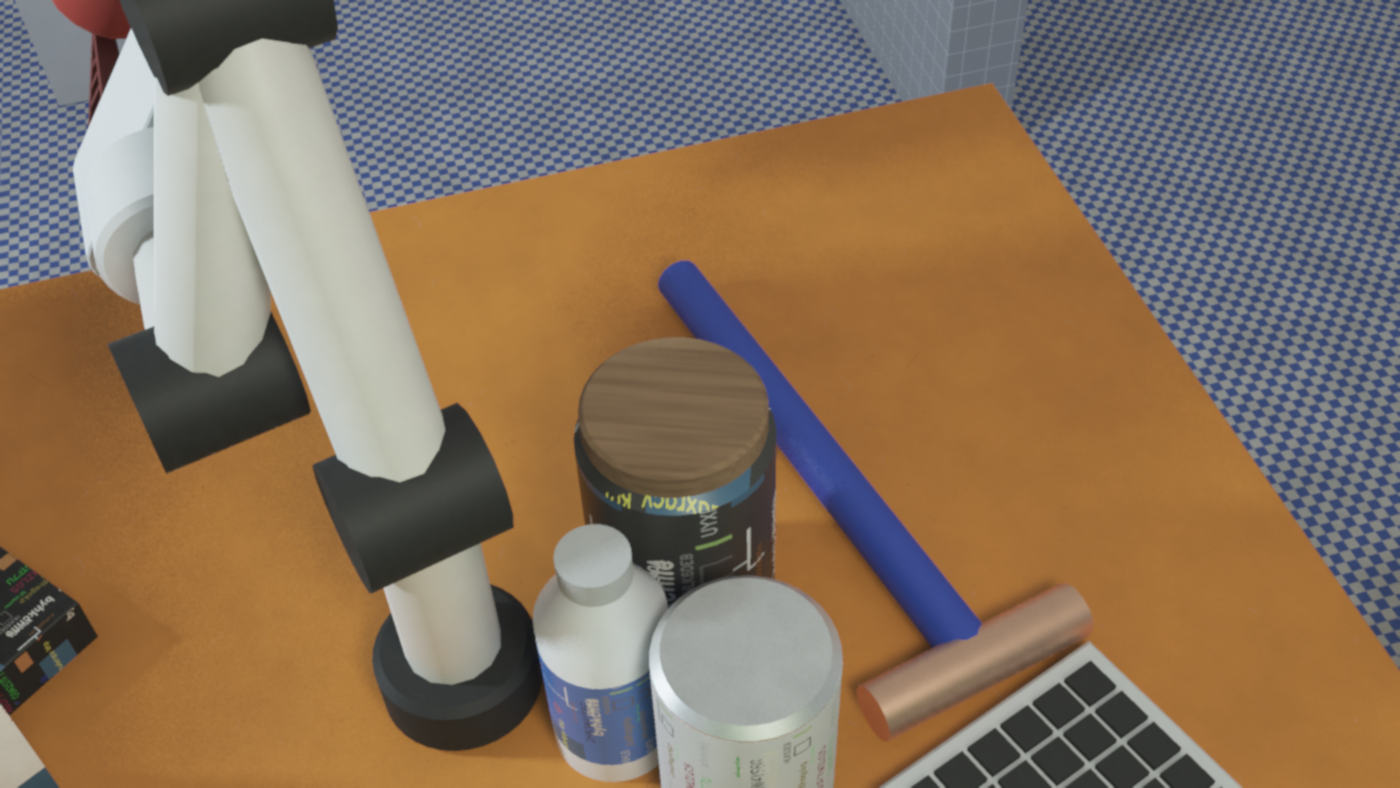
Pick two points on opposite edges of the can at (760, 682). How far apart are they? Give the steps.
Actual size ≈ 7.1 cm
Opposite edges: (651, 682), (840, 682)
Apparent size = 840 - 651 = 189 px
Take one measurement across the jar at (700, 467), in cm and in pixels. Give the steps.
Actual size ≈ 8.1 cm
Opposite edges: (579, 485), (775, 457)
Apparent size = √((775 - 579)² + (485 - 457)²) = 198 px
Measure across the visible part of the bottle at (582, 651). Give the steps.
Actual size ≈ 4.4 cm
Opposite edges: (538, 649), (649, 655)
Apparent size = √((649 - 538)² + (655 - 649)²) = 111 px
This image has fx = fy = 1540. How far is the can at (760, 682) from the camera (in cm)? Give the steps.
Depth = focal length × actual size / apparent size = 1540 × 7.1 / 189 = 57.9 cm
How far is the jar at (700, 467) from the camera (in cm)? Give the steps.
Depth = focal length × actual size / apparent size = 1540 × 8.1 / 198 = 63.0 cm
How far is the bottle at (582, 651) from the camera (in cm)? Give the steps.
Depth = focal length × actual size / apparent size = 1540 × 4.4 / 111 = 61.0 cm
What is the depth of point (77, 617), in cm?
71.2
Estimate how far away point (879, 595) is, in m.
0.734
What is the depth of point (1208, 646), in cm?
71.0
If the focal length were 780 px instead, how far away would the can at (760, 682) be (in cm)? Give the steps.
Depth = focal length × actual size / apparent size = 780 × 7.1 / 189 = 29.3 cm
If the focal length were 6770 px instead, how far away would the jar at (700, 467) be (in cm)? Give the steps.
Depth = focal length × actual size / apparent size = 6770 × 8.1 / 198 = 277.0 cm
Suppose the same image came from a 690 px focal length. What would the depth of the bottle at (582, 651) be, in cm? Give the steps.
Depth = focal length × actual size / apparent size = 690 × 4.4 / 111 = 27.4 cm
